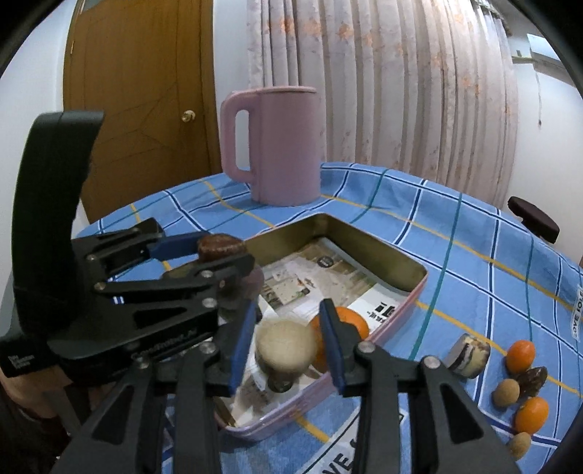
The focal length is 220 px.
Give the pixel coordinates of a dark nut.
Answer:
(535, 381)

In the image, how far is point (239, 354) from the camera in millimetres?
78

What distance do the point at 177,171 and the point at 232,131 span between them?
770 millimetres

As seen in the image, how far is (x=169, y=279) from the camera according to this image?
0.11 m

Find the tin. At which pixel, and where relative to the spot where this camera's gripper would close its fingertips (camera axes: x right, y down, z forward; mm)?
(408, 310), offset (103, 14, 32)

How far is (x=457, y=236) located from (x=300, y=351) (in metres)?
0.33

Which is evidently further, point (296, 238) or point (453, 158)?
point (453, 158)

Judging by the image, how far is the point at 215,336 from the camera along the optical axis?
0.09m

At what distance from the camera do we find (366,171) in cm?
40.4

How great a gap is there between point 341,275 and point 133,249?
0.20 metres

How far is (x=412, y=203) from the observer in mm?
334

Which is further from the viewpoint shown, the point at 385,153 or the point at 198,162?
the point at 385,153

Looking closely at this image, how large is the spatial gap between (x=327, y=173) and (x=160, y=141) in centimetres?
81.1

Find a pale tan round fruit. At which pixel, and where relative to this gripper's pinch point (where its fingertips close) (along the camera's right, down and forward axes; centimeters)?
(286, 341), offset (0.0, 0.6, -3.1)

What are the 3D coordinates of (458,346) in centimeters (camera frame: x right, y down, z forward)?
(14.1, 7.8, 12.6)

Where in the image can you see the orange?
(352, 321)

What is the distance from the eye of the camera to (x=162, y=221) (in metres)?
0.36

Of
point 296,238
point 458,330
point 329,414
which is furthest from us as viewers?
point 296,238

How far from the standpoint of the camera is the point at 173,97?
74.0cm

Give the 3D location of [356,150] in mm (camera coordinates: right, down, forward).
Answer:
(371, -514, 1034)

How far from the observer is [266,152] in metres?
0.35
